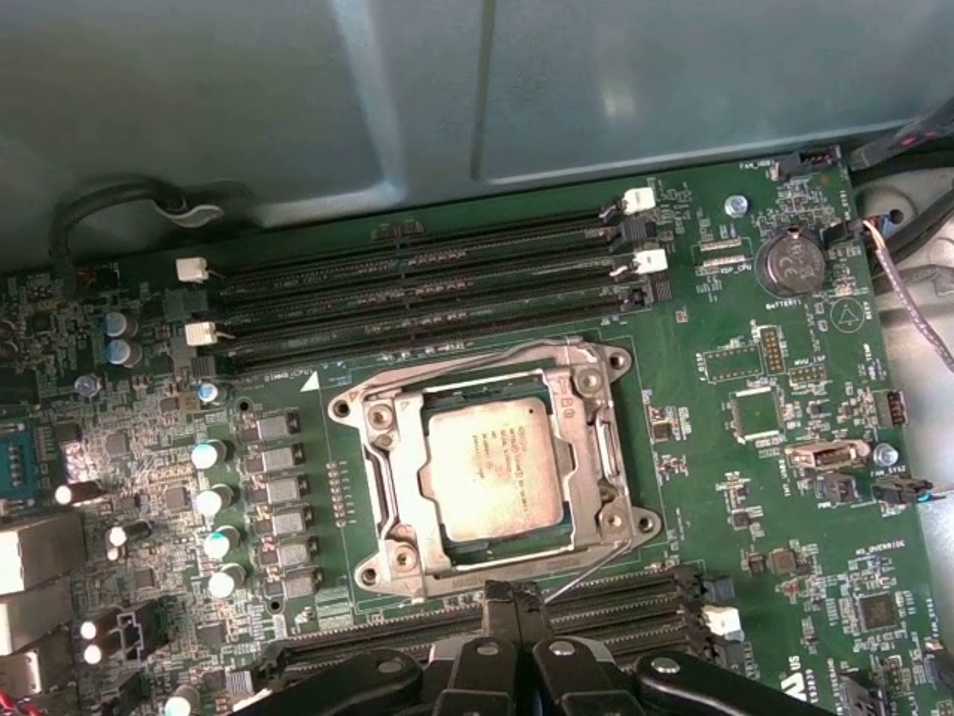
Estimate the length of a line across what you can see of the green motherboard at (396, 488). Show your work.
Real span ~ 27.9 cm
Endpoints: (84, 523), (901, 432)
Span in pixels = sqrt((901 - 84)**2 + (523 - 432)**2) = 822 px
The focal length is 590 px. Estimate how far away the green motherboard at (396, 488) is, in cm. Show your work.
Depth = focal length * real span / span in pixels = 590 * 27.9 / 822 = 20.0 cm
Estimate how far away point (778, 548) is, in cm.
20.1
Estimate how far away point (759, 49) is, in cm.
13.9
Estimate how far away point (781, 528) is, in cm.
20.1
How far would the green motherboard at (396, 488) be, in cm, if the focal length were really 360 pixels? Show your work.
Depth = focal length * real span / span in pixels = 360 * 27.9 / 822 = 12.2 cm
